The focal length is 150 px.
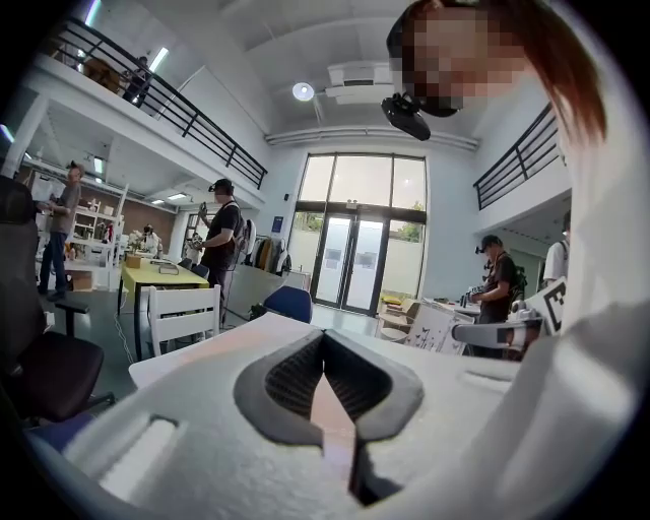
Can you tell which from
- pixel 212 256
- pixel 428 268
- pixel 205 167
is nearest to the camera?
pixel 212 256

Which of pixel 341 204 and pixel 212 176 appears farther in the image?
pixel 341 204

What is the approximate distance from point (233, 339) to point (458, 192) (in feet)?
16.268

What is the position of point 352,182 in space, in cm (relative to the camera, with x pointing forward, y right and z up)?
(405.1, 79.5, 209.0)

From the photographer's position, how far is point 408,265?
3495 millimetres

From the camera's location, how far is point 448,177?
3.148 meters

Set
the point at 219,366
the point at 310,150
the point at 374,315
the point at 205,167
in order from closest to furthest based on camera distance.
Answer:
the point at 219,366 → the point at 205,167 → the point at 374,315 → the point at 310,150

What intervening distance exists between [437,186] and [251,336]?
15.294 ft

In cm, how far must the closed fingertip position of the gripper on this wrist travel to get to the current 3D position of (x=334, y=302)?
391.9

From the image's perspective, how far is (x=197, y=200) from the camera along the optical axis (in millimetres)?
4684

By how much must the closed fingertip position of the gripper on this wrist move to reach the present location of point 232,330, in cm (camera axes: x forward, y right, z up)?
(43.9, -39.3, -25.7)

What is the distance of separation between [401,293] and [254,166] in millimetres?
5421

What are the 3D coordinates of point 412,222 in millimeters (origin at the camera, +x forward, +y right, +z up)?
(3526, 2220, 844)

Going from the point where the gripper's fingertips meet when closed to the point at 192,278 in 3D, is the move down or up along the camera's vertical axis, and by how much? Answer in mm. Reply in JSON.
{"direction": "down", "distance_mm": 155}

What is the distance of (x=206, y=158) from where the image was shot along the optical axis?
7.657 ft

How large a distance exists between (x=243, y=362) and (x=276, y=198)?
455.5 centimetres

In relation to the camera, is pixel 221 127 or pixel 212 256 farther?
pixel 221 127

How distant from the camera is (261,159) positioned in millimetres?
4258

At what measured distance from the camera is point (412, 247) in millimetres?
3511

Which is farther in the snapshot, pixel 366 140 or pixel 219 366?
pixel 366 140

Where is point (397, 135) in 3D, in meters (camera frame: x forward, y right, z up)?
(3.238, 1.935, 3.213)

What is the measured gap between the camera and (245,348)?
0.458 meters

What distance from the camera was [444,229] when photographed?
10.142 feet

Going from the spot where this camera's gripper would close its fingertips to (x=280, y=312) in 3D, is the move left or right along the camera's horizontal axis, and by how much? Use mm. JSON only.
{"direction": "left", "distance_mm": 370}

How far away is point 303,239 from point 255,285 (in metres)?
1.858

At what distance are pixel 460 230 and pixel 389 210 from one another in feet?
6.029

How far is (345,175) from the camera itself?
4.135 metres
